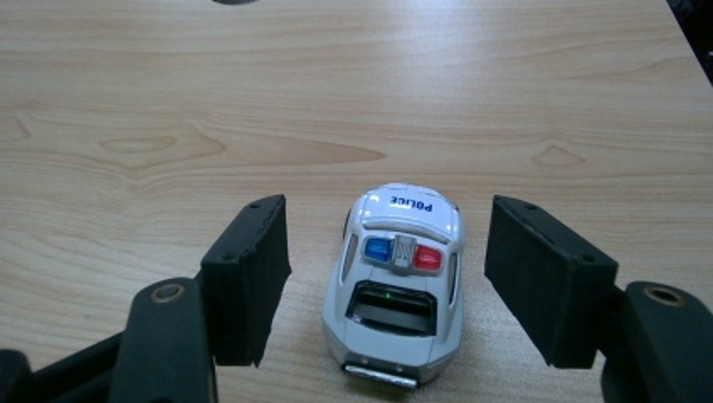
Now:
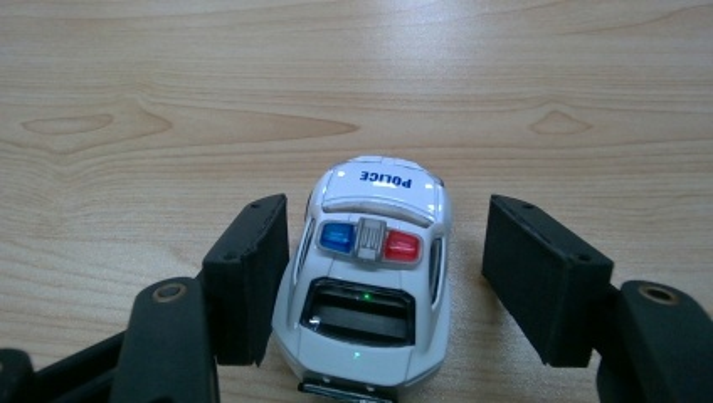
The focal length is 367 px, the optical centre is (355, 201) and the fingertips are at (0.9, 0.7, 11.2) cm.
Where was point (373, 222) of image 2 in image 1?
[405, 238]
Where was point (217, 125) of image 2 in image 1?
[265, 148]
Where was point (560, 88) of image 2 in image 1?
[559, 126]
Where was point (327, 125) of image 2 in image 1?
[358, 152]
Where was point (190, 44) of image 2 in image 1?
[240, 78]
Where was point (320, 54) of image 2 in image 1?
[352, 90]
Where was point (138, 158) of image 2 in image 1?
[198, 175]
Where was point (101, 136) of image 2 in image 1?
[166, 155]
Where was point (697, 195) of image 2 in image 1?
[672, 222]
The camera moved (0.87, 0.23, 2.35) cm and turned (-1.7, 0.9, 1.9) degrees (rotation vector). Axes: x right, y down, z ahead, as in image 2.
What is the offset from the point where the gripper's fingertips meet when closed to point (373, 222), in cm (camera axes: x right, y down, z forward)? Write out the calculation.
Same point in image 1: (405, 238)
Lens distortion: small
Without the rotation = (405, 238) rotated by (1.7, -0.9, -1.9) degrees = (400, 225)
Disparity in x = 400 - 373 = 27 px
Pixels from centre = 400 - 355 = 45 px
Depth = (focal length * move right - pixels from centre * move ahead) / disparity = (367 * 0.87 - 45 * 2.35) / 27 = (319.29 - 105.75) / 27 = 213.54 / 27 = 7.9 cm
Right of the camera = (x - centre x) * depth / focal length = (373 - 355) * 7.9 / 367 = 0.4 cm
Down from the camera = (y - centre y) * depth / focal length = (222 - 201) * 7.9 / 367 = 0.5 cm
Offset = (right, down, depth) - fingertips = (0.4, 0.5, 7.9) - (0.9, 0.7, 11.2) = (-0.5, -0.2, -3.3) cm
Between the fingers? maybe
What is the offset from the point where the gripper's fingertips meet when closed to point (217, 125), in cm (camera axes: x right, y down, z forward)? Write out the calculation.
Same point in image 1: (265, 148)
Lens distortion: small
Without the rotation = (265, 148) rotated by (1.7, -0.9, -1.9) degrees = (257, 140)
Disparity in x = 257 - 217 = 40 px
Pixels from centre = 257 - 355 = -98 px
Depth = (focal length * move right - pixels from centre * move ahead) / disparity = (367 * 0.87 - (-98) * 2.35) / 40 = (319.29 - (-230.3)) / 40 = 549.59 / 40 = 13.7 cm
Right of the camera = (x - centre x) * depth / focal length = (217 - 355) * 13.7 / 367 = -5.2 cm
Down from the camera = (y - centre y) * depth / focal length = (125 - 201) * 13.7 / 367 = -2.8 cm
Offset = (right, down, depth) - fingertips = (-5.2, -2.8, 13.7) - (0.9, 0.7, 11.2) = (-6.1, -3.5, 2.5) cm
Between the fingers? no
